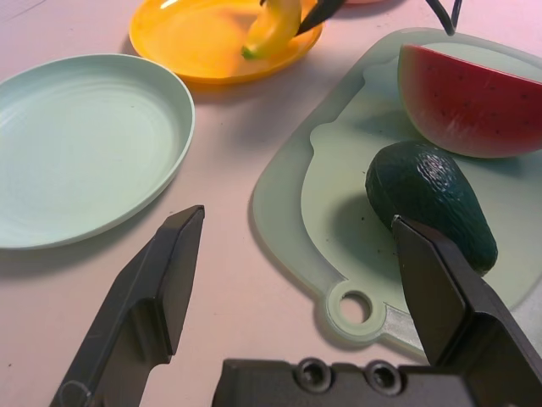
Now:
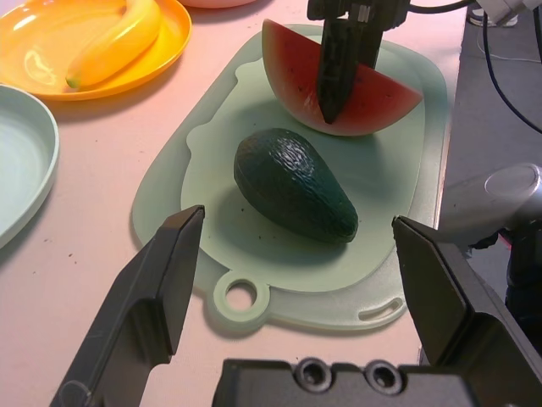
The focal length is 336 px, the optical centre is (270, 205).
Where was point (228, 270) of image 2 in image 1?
[344, 278]
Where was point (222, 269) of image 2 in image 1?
[338, 276]
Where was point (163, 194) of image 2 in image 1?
[283, 188]
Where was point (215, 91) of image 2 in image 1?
[341, 91]
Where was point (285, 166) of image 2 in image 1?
[434, 186]
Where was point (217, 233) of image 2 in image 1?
[335, 238]
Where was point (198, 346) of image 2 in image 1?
[307, 348]
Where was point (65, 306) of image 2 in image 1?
hidden
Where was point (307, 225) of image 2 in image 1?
hidden
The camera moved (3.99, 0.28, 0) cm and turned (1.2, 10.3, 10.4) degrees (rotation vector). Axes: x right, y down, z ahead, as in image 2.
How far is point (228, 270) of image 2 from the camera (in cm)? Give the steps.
Match in image 1: (344, 278)
Lens distortion: small
With the camera's turn undone = (344, 278) rotated by (-1.2, -10.3, -10.4) degrees = (295, 275)
Shift in x = 295 − 228 = 67 px
Pixels from centre = 295 − 270 = 25 px
Depth = (focal length × move right − pixels from centre × move ahead) ÷ shift = (336 × 3.99 − 25 × 0) ÷ 67 = (1340.64 − 0) ÷ 67 = 1340.64 ÷ 67 = 20.0 cm
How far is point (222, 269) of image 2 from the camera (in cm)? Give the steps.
Match in image 1: (338, 276)
Lens distortion: small
With the camera's turn undone = (338, 276) rotated by (-1.2, -10.3, -10.4) degrees = (289, 274)
Shift in x = 289 − 222 = 67 px
Pixels from centre = 289 − 270 = 19 px
Depth = (focal length × move right − pixels from centre × move ahead) ÷ shift = (336 × 3.99 − 19 × 0) ÷ 67 = (1340.64 − 0) ÷ 67 = 1340.64 ÷ 67 = 20.0 cm
